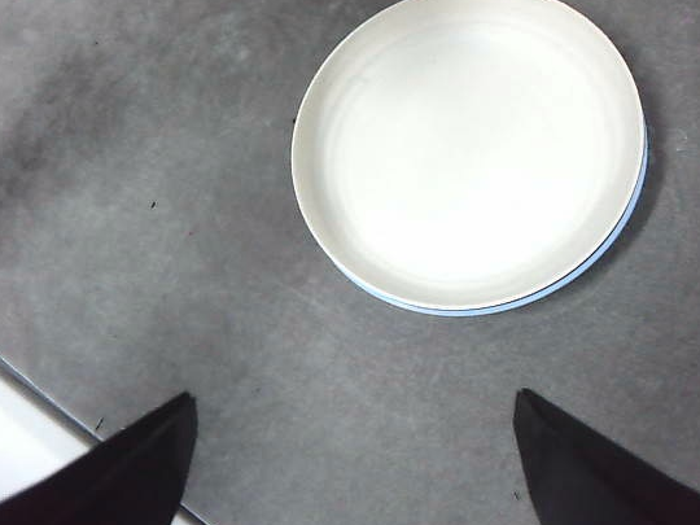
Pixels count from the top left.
### I'd like the distance from the camera to the point at (152, 263). Answer in centimeters.
Around 41.6 cm

### How far is the point at (119, 205) to the point at (401, 99)? Answer in centimeters.
Around 22.3 cm

### I'm trying to tell which is farther from the camera, the point at (612, 49) or the point at (65, 74).
The point at (65, 74)

### How far is the point at (650, 110) from where the picture was taken? Answer in centimeters.
Around 34.8 cm

